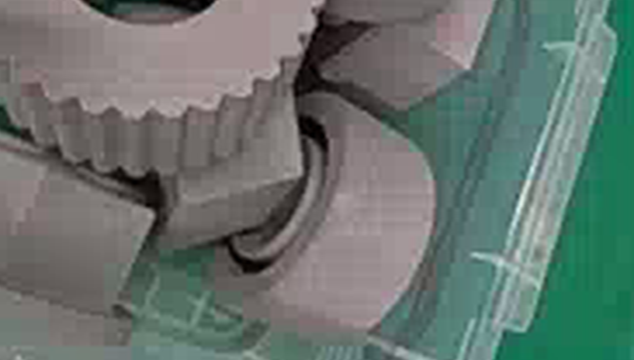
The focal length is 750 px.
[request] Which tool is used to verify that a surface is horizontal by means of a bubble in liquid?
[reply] A spirit level.
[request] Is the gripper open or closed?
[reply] No gripper is clearly visible.
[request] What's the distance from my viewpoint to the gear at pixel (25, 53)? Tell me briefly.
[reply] 0.202 metres, roughly.
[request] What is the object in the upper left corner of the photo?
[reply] It is a gray gear with teeth around its edge, only partly in view.
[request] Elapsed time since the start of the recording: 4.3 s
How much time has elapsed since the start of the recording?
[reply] The elapsed time is 4.3 seconds.
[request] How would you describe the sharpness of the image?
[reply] Blurry and low in detail.
